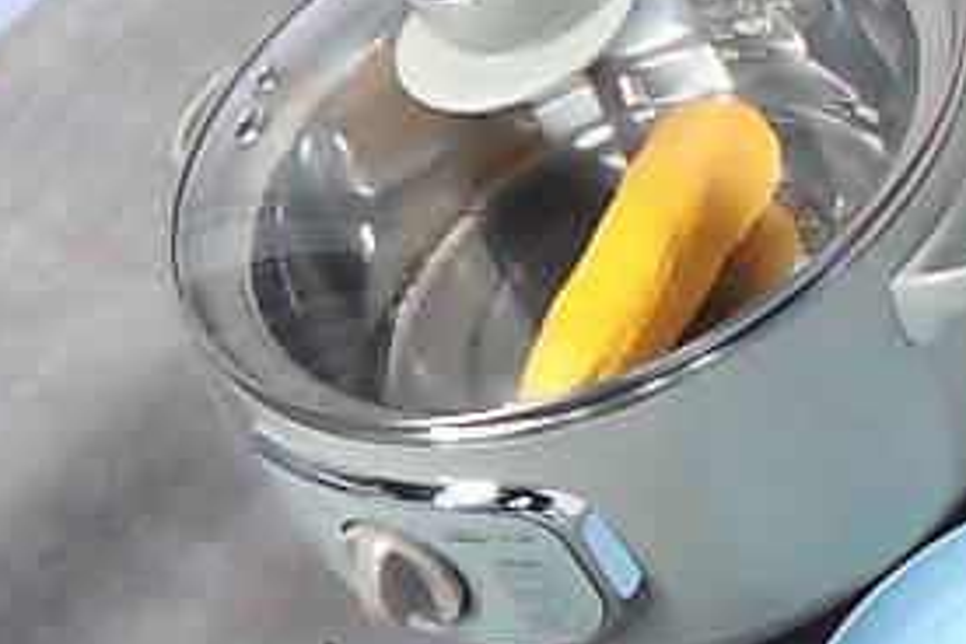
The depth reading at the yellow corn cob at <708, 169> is 49.0 cm.
